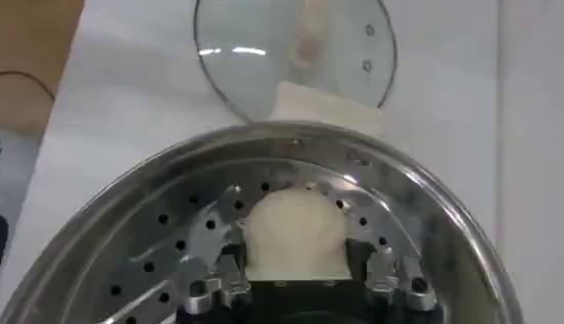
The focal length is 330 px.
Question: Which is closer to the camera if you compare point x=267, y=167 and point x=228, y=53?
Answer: point x=267, y=167

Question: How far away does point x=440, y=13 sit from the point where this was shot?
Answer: 53.1 centimetres

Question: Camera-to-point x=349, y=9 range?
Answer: 47.5 centimetres

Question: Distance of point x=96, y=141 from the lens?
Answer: 37.0 centimetres

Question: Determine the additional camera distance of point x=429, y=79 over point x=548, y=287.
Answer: 9.4 centimetres

